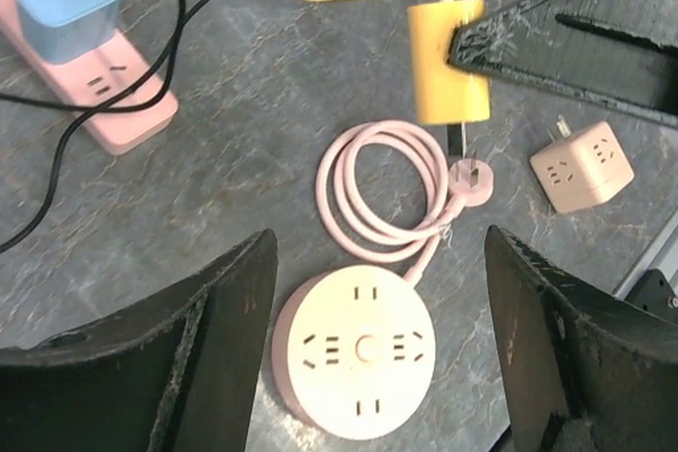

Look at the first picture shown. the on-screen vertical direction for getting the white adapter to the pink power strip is up
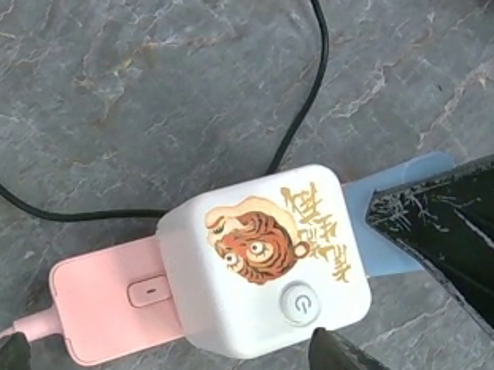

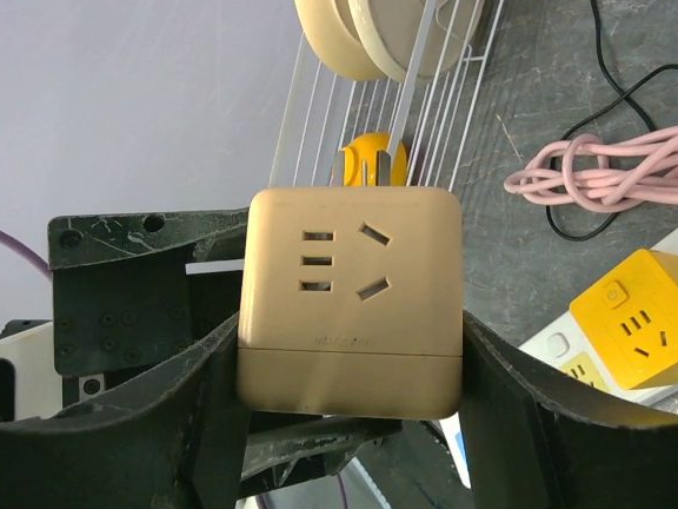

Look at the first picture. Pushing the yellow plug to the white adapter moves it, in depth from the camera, farther
